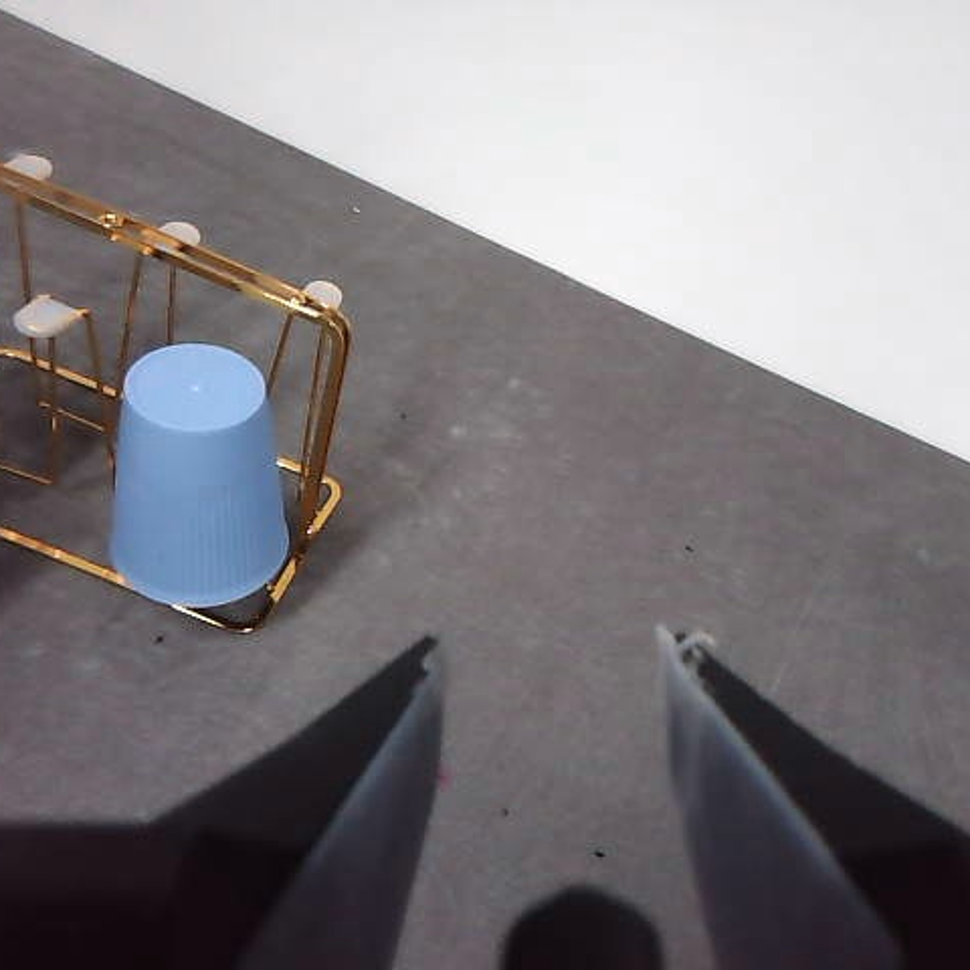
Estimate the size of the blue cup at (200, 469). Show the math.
Actual size ~ 12.4 cm
Edge pixels: (200, 344), (200, 605)
Size in pixels = 605 - 344 = 261 px
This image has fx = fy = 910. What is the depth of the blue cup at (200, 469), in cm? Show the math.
Depth = focal length * actual size / size in pixels = 910 * 12.4 / 261 = 43.2 cm
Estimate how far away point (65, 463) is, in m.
0.516
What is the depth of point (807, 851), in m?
0.081
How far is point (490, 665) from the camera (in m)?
0.519
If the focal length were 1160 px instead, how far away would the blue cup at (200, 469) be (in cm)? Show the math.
Depth = focal length * actual size / size in pixels = 1160 * 12.4 / 261 = 55.1 cm
